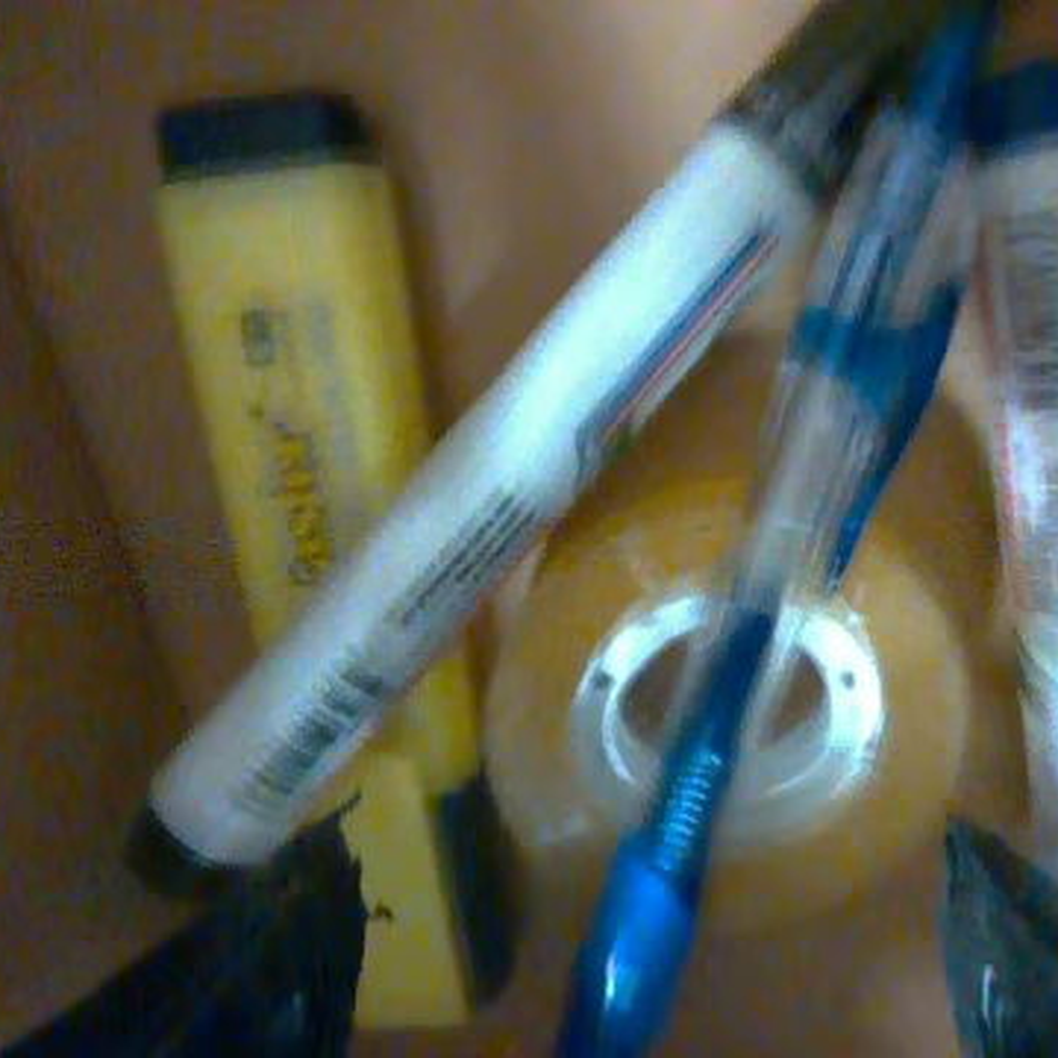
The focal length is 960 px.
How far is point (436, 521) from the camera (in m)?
0.10
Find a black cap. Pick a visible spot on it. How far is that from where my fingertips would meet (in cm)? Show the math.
Where the fingertips would meet: pixel (653, 875), depth ≈ 9.5 cm
Black cap: pixel (242, 133), depth ≈ 10.2 cm
Ahead = object depth - fingertip depth = 10.2 - 9.5 = 0.7 cm
Right of the fingertips ≈ -4.4 cm
Down from the fingertips ≈ -7.7 cm
Total distance = √(ahead² + right² + down²) = √(0.7² + (-4.4)² + (-7.7)²) = 8.9 cm
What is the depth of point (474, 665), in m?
0.12
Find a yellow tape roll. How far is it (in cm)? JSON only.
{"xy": [850, 765], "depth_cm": 11.3}
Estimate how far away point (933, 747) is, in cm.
11.4
